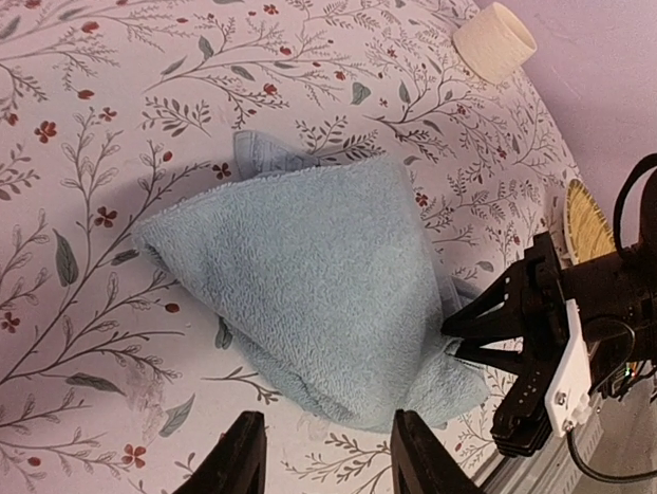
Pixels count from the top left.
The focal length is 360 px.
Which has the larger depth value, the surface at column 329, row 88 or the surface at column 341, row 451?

The surface at column 329, row 88

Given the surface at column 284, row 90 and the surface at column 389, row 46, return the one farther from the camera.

The surface at column 389, row 46

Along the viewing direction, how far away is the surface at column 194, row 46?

24.8 cm

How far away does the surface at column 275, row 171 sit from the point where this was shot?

24.6 cm

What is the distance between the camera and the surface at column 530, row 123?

47.9 cm

